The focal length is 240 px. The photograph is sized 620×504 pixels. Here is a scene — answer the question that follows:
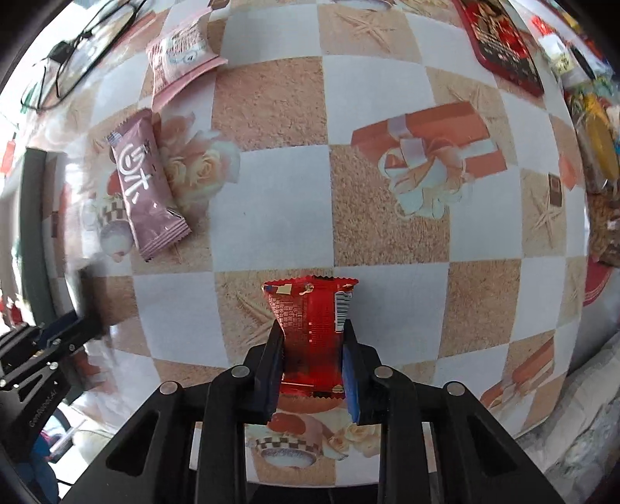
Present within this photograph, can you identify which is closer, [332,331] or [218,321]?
[332,331]

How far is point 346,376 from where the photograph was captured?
3.38 inches

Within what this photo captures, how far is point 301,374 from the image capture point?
10.2cm

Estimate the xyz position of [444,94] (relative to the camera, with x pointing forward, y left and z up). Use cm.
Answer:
(9.7, -7.7, 10.0)

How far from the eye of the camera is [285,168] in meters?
0.11

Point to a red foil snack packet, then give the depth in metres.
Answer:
(310, 317), 0.101 metres

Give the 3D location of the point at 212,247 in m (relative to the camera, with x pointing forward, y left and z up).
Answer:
(0.116, 0.052, 0.009)

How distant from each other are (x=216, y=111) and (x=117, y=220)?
93 mm

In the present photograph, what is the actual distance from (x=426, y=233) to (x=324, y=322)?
68mm

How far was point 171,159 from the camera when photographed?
0.355ft

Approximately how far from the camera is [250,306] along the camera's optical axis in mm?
121

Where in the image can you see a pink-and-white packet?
(177, 55)

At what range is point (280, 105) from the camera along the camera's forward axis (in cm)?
10.3

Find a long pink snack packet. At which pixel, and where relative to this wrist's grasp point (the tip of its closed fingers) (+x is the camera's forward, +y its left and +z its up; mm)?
(142,186), offset (-24, 98, 82)

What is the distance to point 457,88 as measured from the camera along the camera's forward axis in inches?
3.75

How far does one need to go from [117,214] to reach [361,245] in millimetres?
152

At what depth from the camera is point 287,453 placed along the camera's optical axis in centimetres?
14.0

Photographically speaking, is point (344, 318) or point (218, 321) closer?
point (344, 318)

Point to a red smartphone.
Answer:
[503,42]

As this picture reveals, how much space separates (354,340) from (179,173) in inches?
4.85
